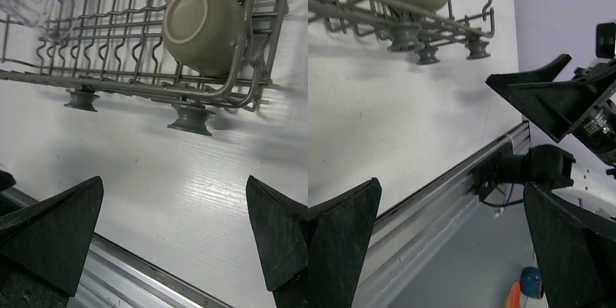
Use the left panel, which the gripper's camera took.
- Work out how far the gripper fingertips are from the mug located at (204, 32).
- 111 millimetres.
